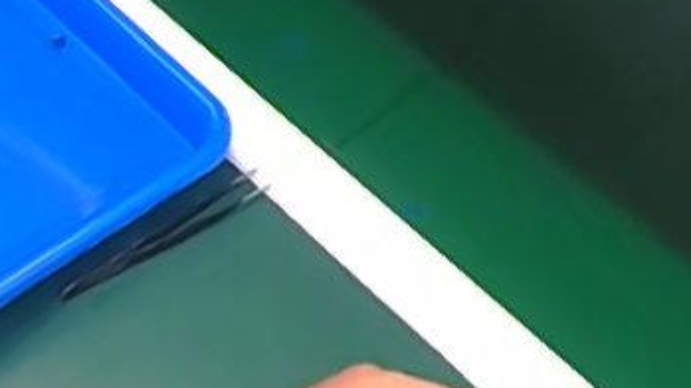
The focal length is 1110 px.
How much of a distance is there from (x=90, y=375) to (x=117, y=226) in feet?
0.262

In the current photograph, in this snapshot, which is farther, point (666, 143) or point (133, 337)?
point (666, 143)

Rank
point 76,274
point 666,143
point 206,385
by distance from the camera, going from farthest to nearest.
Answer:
point 666,143 > point 206,385 > point 76,274

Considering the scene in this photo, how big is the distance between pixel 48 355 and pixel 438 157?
0.226 m

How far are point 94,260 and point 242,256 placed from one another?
0.082 m

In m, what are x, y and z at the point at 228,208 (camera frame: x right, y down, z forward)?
(-0.059, 0.008, 0.570)

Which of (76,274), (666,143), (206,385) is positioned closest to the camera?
(76,274)

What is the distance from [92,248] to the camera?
0.526 metres

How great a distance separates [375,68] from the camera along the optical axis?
0.642 meters

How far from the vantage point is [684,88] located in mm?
785

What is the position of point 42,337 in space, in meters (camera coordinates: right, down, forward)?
(-0.144, 0.068, 0.535)

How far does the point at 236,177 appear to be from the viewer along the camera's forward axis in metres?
0.567

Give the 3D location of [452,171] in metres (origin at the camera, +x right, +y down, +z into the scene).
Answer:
(0.058, -0.012, 0.603)

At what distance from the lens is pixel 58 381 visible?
21.52 inches

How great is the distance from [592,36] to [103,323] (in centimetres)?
44.9

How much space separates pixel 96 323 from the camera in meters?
0.549

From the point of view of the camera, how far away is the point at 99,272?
0.539m

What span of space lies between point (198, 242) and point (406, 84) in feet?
0.500

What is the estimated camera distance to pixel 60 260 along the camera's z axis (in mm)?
517

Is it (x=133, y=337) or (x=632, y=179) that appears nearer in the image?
(x=133, y=337)

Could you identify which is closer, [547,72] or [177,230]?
[177,230]

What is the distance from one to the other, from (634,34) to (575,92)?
63 millimetres

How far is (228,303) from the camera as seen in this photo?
584mm
